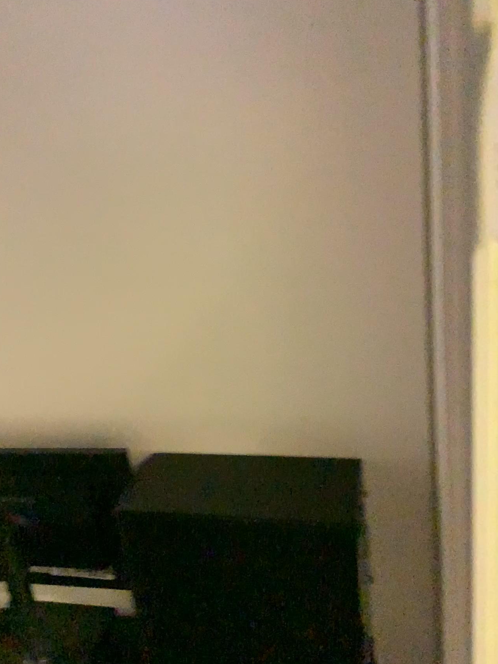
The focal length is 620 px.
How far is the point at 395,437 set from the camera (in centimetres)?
124

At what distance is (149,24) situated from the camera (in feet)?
3.48

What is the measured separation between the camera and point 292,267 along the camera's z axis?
1.16m

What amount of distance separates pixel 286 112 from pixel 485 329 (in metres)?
0.54

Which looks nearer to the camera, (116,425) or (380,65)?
(380,65)

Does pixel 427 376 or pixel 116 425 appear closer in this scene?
pixel 427 376

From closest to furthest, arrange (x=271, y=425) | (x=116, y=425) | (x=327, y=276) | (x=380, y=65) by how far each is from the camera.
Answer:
(x=380, y=65) → (x=327, y=276) → (x=271, y=425) → (x=116, y=425)

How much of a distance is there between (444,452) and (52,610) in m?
1.10

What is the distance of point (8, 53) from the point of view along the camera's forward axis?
1.13 metres

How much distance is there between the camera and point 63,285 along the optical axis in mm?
1279

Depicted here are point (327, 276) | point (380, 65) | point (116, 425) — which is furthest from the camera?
point (116, 425)

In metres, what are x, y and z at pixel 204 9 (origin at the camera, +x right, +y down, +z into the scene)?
(-0.07, -0.54, 1.04)

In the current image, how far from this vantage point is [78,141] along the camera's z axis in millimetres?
1165

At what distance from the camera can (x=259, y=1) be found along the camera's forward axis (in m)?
1.01

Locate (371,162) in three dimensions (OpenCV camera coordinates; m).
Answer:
(0.21, -0.29, 1.07)

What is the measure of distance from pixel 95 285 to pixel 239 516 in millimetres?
535

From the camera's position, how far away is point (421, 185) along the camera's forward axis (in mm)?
1057

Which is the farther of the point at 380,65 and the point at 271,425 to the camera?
the point at 271,425

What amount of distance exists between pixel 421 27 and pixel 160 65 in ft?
1.46

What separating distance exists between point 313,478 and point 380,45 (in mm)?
785

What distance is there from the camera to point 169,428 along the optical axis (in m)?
1.35

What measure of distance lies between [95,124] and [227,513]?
758 millimetres

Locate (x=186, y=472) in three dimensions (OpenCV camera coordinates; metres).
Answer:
(-0.12, 0.28, 1.24)
